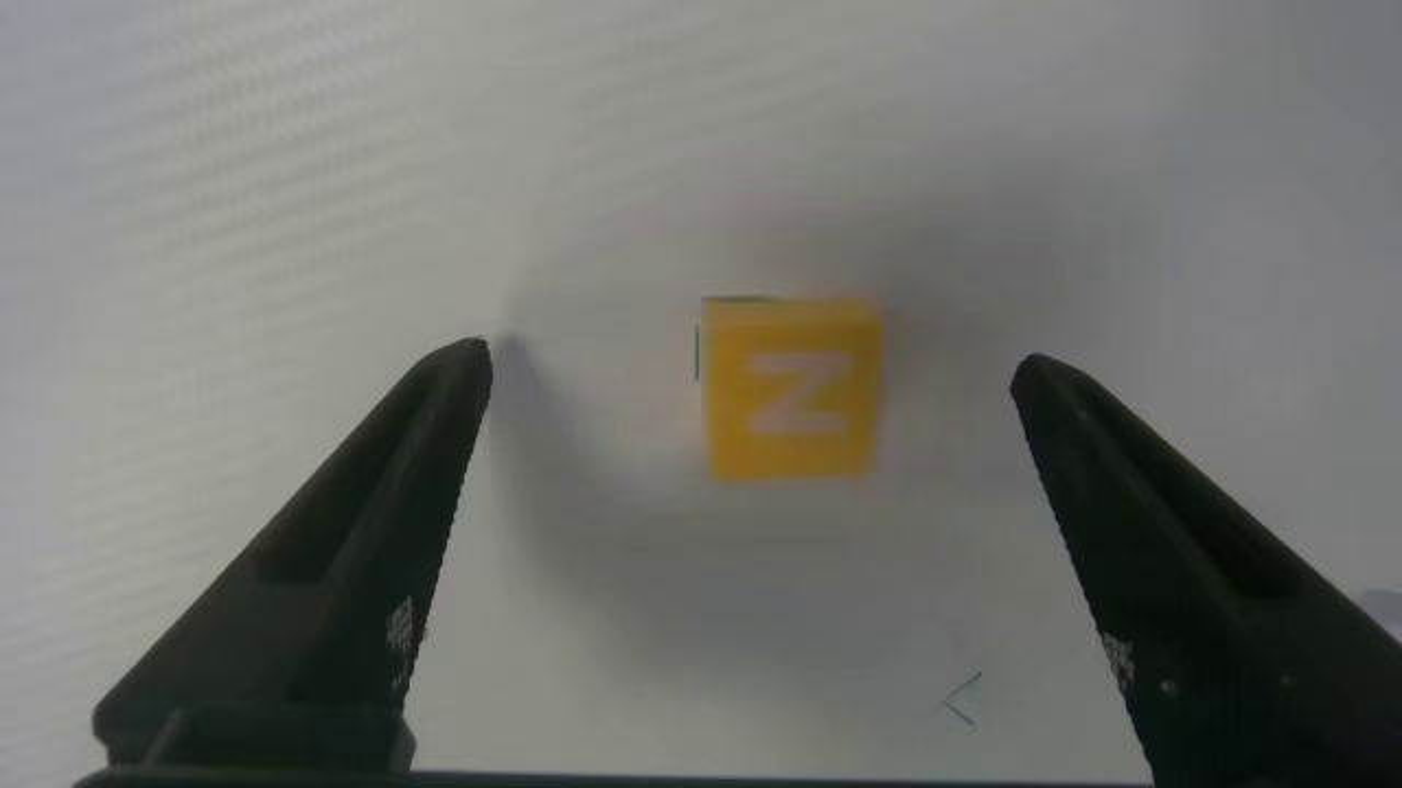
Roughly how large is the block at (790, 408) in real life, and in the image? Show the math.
Physical span ≈ 3.0 cm
Opposite edges: (790, 300), (790, 476)
Span in the image = 476 - 300 = 176 px
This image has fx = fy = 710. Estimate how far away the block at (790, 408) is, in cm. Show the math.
Depth = focal length × physical span / span in the image = 710 × 3.0 / 176 = 12.1 cm
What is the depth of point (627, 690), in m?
0.163
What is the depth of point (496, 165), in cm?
11.7
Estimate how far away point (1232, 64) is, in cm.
11.7
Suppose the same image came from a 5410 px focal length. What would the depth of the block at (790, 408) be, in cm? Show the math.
Depth = focal length × physical span / span in the image = 5410 × 3.0 / 176 = 92.2 cm
